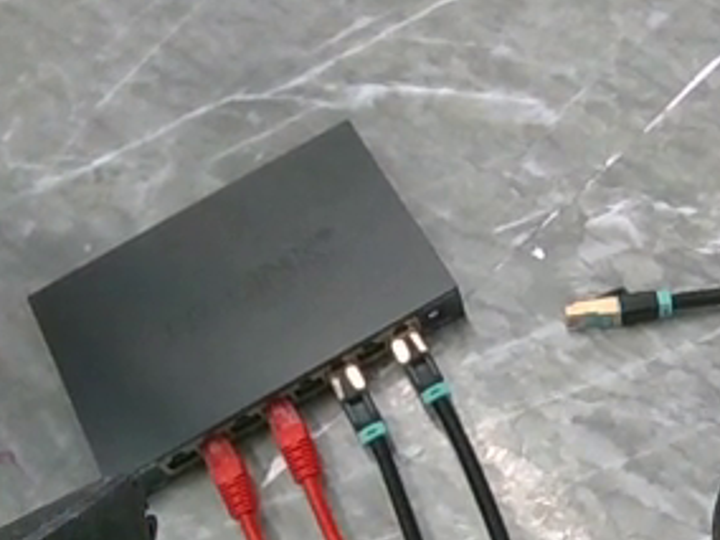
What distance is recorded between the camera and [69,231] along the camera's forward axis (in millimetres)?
486

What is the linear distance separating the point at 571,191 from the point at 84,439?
0.772ft

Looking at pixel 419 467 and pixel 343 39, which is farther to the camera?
pixel 343 39

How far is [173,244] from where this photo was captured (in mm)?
439

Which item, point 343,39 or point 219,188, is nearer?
point 219,188

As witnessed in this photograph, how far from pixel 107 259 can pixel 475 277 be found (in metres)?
0.16

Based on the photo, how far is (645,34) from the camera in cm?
47.0

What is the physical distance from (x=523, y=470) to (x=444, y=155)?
154mm

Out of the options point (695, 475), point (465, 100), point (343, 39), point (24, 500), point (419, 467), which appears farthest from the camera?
point (343, 39)

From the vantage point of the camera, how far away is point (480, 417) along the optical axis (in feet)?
1.30

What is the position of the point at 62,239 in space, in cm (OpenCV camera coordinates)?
(-13.8, -1.3, 48.6)

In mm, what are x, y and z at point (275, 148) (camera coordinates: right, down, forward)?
(-39, -56, 484)

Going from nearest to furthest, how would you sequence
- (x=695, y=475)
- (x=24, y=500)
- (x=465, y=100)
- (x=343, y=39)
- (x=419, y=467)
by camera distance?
(x=695, y=475) → (x=419, y=467) → (x=24, y=500) → (x=465, y=100) → (x=343, y=39)

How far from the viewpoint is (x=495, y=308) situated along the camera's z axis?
1.375 feet

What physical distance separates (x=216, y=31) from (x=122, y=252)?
0.14m

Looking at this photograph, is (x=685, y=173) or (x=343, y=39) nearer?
(x=685, y=173)

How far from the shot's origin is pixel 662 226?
16.55 inches

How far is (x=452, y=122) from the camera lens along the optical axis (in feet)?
1.54

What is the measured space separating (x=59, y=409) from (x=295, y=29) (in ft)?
0.71

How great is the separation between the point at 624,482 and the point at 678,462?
0.02m

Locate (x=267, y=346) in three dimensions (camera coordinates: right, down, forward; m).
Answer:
(-0.037, 0.031, 0.406)

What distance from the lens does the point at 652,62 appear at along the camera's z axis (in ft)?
1.51

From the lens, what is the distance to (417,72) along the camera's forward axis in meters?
0.49
